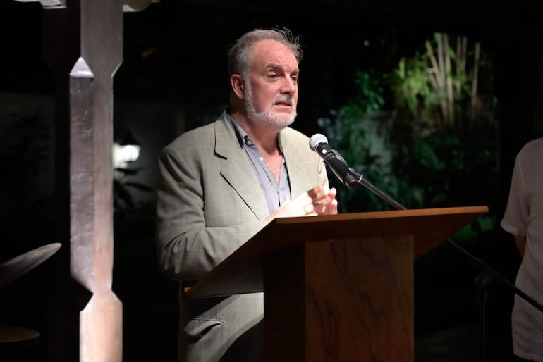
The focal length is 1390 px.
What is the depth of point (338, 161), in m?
3.941
